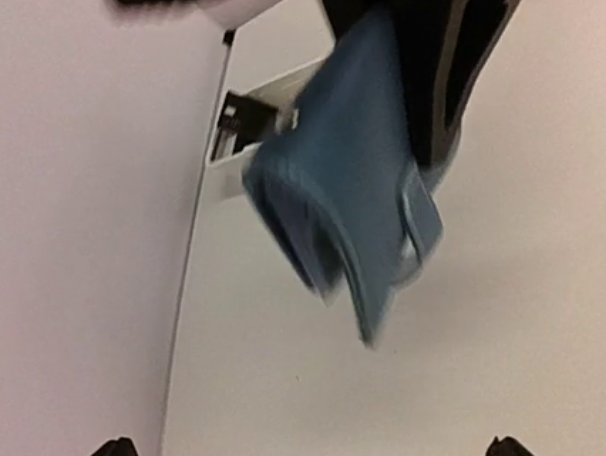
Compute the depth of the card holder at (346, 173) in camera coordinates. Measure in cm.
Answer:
12.0 centimetres
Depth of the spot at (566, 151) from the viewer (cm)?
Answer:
34.1 centimetres
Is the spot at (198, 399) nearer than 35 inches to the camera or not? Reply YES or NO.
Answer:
YES
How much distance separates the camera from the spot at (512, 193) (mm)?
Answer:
361 millimetres
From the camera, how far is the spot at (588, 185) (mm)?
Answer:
319 millimetres
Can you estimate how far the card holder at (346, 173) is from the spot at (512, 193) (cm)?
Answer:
28.7 centimetres
